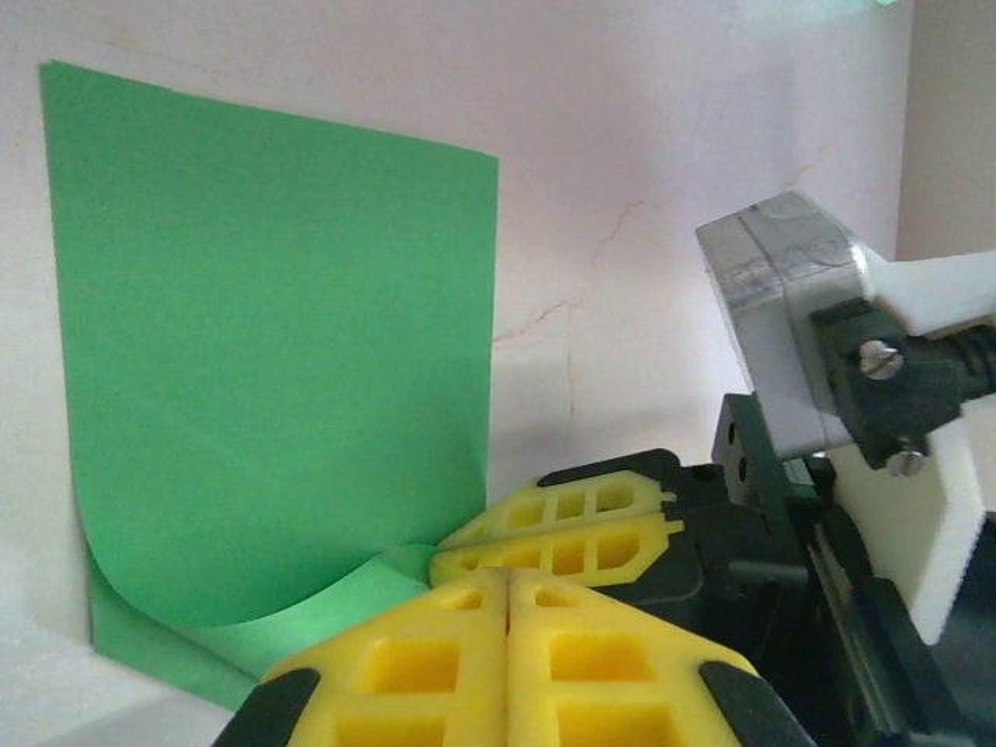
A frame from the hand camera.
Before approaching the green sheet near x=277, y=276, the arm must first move 1.9 in to the left and 1.4 in up.
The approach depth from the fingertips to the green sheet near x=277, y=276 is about 2.2 in.
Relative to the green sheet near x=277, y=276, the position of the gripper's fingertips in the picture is lower.
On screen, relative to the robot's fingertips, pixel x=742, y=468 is higher.
